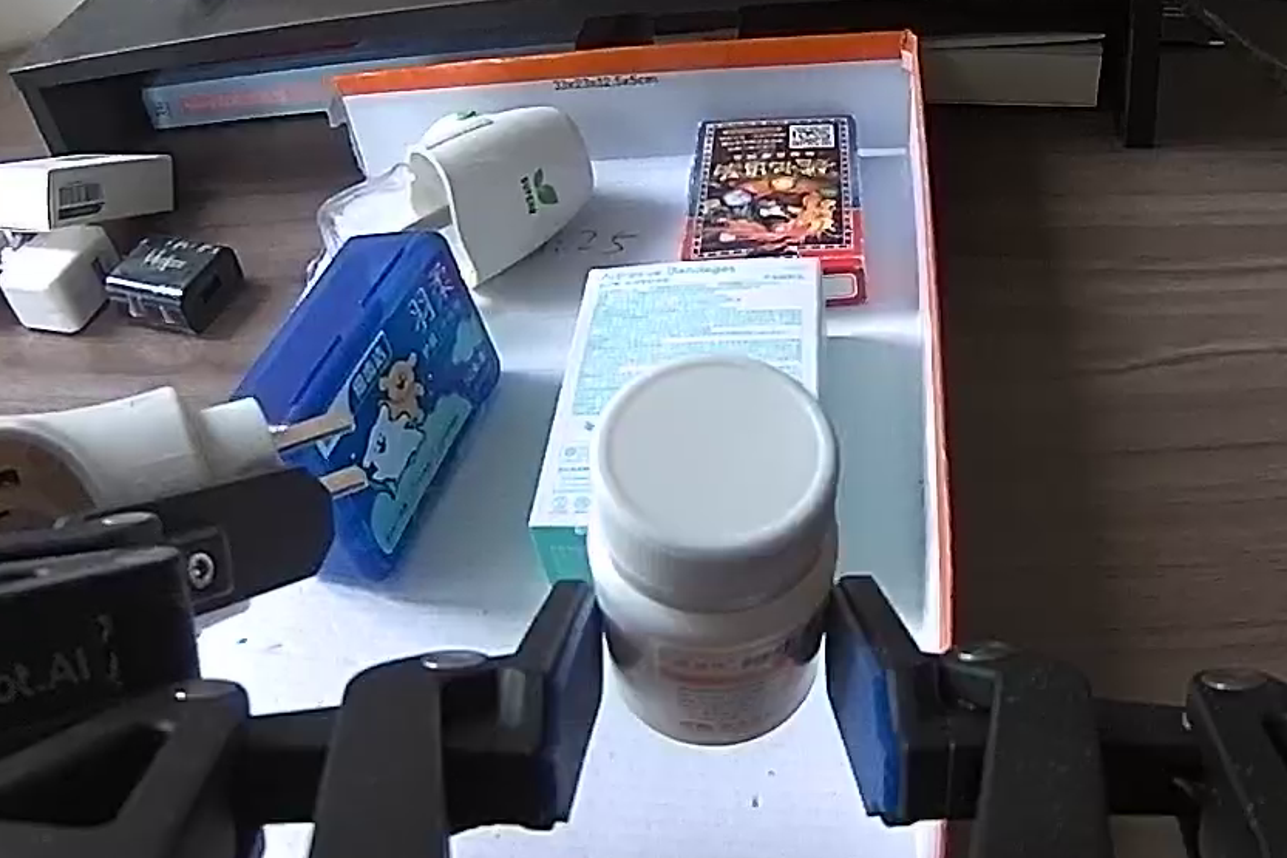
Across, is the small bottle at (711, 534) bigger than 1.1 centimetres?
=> Yes
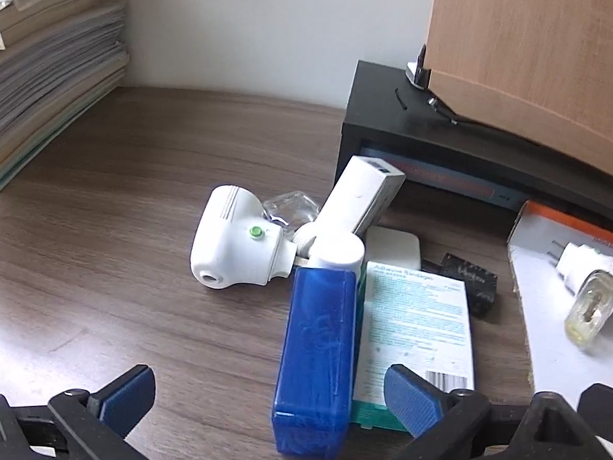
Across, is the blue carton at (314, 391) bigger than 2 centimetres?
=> Yes
